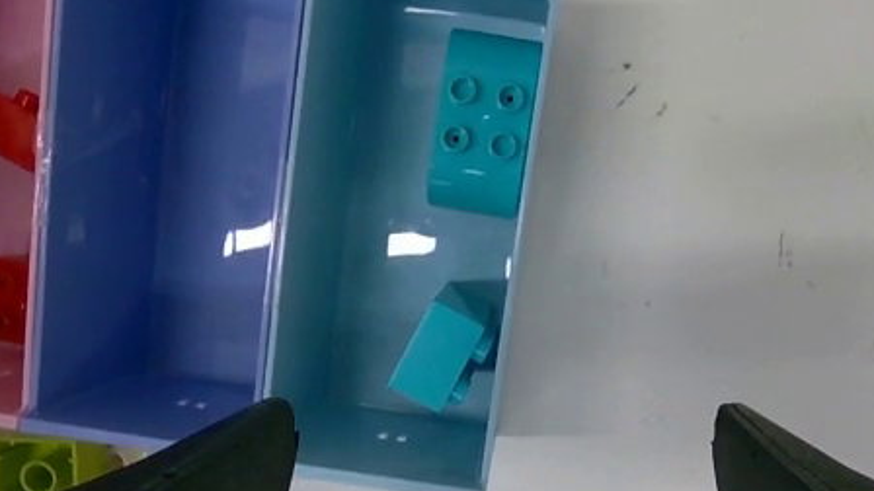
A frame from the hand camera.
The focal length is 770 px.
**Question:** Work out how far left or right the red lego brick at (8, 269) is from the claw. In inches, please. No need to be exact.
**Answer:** Compared with the fingertips, the red lego brick at (8, 269) sits off to the side by 8 in left.

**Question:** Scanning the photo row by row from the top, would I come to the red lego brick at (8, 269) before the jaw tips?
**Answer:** Yes.

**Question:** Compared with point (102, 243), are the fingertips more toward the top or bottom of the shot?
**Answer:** The fingertips are nearer the bottom of the shot than point (102, 243).

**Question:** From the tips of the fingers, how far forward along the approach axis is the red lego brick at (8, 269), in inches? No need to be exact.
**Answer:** The forward offset of the red lego brick at (8, 269) from the gripper's fingertips along the tool axis is 5 in.

